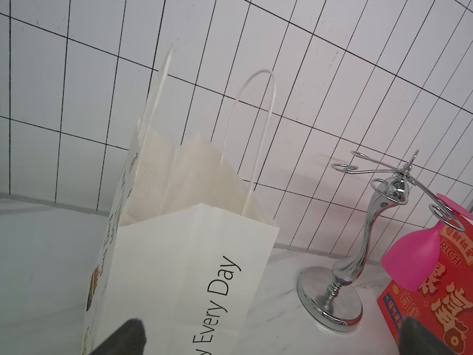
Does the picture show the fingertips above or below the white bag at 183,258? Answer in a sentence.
The fingertips appear below the white bag at 183,258 in the picture.
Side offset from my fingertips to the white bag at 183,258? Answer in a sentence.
My estimate is 0.061 m to the left.
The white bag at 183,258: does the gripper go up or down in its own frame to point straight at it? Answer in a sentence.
Shift down.
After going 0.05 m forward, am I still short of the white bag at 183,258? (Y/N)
Y
